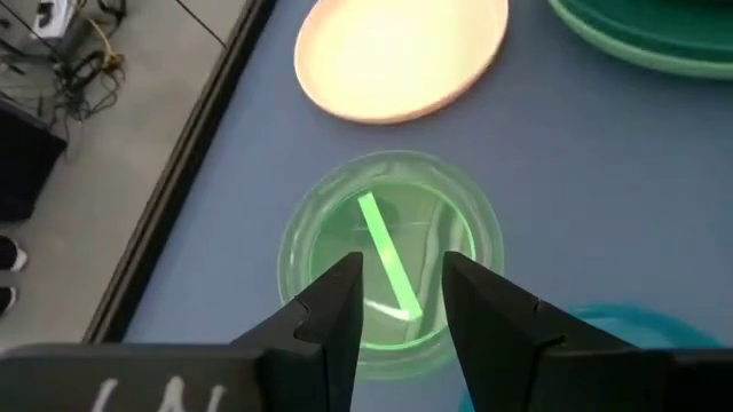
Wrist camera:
> In order to align with the small lime plate @ [332, 246], should the arm translate left or right?
Left, judging by the image.
> How much more must the gripper move forward for its fingers to be level with the small lime plate @ [332, 246] (cm)?
Something like 15.9 centimetres.
